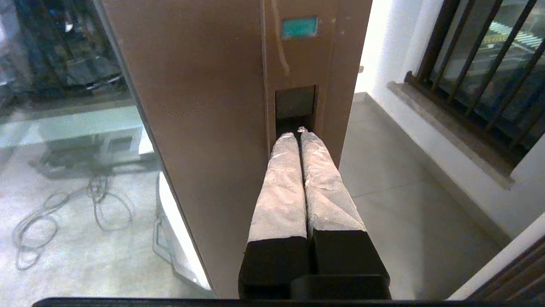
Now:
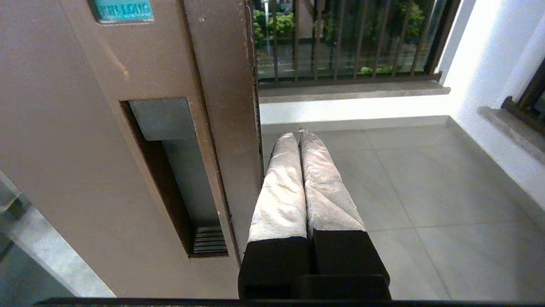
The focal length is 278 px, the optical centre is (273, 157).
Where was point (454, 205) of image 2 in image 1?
[373, 174]
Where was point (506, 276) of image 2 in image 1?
[415, 230]
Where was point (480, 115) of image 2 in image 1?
[388, 90]
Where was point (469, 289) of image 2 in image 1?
[386, 247]
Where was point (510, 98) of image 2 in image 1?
[410, 72]
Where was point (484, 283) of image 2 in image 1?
[398, 240]
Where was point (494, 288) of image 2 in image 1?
[406, 242]
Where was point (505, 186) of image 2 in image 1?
[413, 151]
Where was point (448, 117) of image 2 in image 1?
[366, 93]
